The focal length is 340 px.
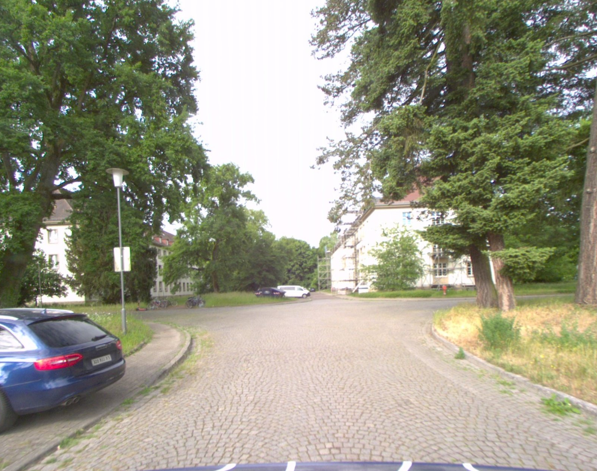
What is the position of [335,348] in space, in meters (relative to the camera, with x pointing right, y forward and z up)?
(1.00, 8.94, -3.07)

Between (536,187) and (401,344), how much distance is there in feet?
18.1

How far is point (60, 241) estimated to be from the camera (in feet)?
154

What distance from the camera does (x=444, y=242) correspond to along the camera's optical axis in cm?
1228

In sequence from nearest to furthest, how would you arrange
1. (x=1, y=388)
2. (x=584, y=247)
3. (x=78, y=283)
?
(x=1, y=388) → (x=584, y=247) → (x=78, y=283)

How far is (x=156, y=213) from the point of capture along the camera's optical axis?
89.9 feet

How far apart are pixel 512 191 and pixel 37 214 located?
66.2 feet

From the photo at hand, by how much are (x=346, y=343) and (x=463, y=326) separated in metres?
4.17

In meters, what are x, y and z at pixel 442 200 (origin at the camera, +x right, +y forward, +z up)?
(4.61, 11.40, 1.08)

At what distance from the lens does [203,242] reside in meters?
51.9

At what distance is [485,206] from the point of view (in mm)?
11272

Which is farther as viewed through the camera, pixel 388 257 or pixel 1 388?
pixel 388 257

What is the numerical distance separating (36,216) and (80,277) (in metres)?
21.8

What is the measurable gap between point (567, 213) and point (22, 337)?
1800 cm

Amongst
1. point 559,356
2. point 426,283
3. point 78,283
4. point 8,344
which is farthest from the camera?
point 426,283

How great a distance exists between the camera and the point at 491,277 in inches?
522

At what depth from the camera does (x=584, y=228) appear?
11.2 meters

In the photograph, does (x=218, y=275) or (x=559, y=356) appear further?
(x=218, y=275)

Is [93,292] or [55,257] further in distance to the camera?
[55,257]

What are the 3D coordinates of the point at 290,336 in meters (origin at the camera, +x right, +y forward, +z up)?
(-0.27, 11.37, -3.47)

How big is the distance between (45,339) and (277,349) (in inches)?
216

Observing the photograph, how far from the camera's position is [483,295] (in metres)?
13.2

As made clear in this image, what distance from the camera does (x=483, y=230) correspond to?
10906 millimetres
